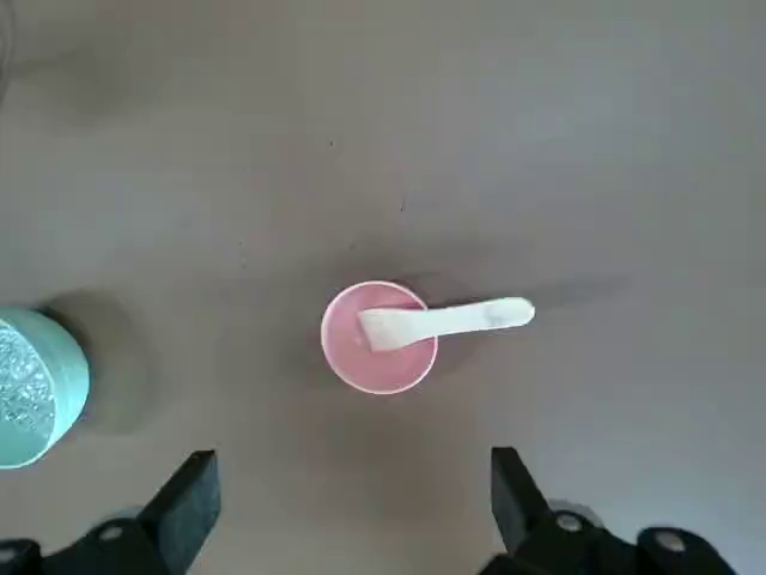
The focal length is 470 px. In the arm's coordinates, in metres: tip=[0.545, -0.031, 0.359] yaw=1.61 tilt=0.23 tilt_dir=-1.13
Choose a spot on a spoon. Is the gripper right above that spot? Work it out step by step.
Spoon: pixel (391, 328)
Spot straight below the gripper: (449, 273)
Offset right in the picture ≈ -0.059 m
Offset up in the picture ≈ -0.060 m
Picture right, in the arm's axes = (cos(yaw), sin(yaw)) = (cos(1.61), sin(1.61)) = (-0.039, 0.999)
Picture up, in the arm's axes = (-sin(yaw), cos(yaw)) = (-0.999, -0.039)
Move = offset right * picture right + offset up * picture up = -0.059 * (-0.039, 0.999) + (-0.060) * (-0.999, -0.039) = (0.062, -0.057) m
Goal = tip + move = (0.545, -0.031) + (0.062, -0.057) = (0.607, -0.088) m
Length of the move = sqrt(0.062^2 + (-0.057)^2) = 0.084 m
Lined up (within 0.02 m)? 0.084 >= 0.02, so no
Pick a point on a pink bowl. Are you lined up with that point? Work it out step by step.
Pink bowl: pixel (374, 371)
Spot straight below the gripper: (449, 273)
Offset right in the picture ≈ -0.075 m
Offset up in the picture ≈ -0.103 m
Picture right, in the arm's axes = (cos(yaw), sin(yaw)) = (cos(1.61), sin(1.61)) = (-0.039, 0.999)
Picture up, in the arm's axes = (-sin(yaw), cos(yaw)) = (-0.999, -0.039)
Move = offset right * picture right + offset up * picture up = -0.075 * (-0.039, 0.999) + (-0.103) * (-0.999, -0.039) = (0.106, -0.071) m
Goal = tip + move = (0.545, -0.031) + (0.106, -0.071) = (0.651, -0.102) m
Length of the move = sqrt(0.106^2 + (-0.071)^2) = 0.128 m
Lined up (within 0.02 m)? 0.128 >= 0.02, so no
